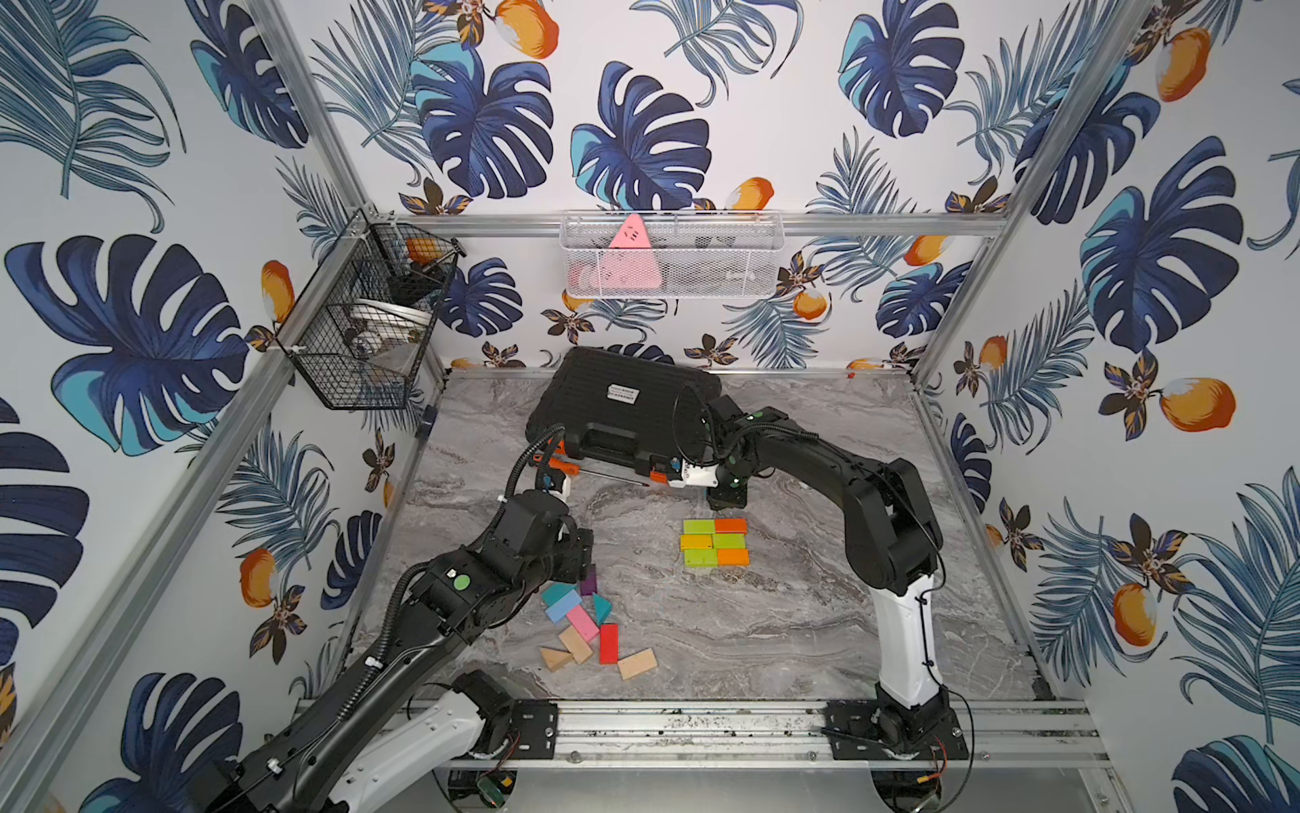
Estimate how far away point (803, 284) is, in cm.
108.5
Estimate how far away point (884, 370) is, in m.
1.278
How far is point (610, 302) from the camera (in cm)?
113.2
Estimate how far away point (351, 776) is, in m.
0.497
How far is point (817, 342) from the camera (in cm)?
121.8
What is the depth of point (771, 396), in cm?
119.9
